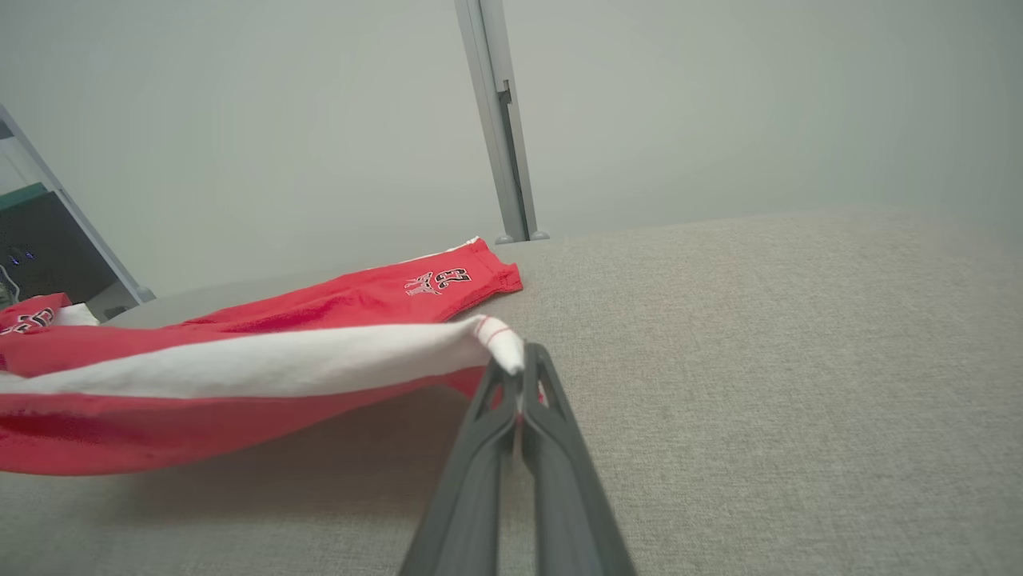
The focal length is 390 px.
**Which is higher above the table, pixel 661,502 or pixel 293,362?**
Pixel 293,362

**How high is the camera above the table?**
17.7 centimeters

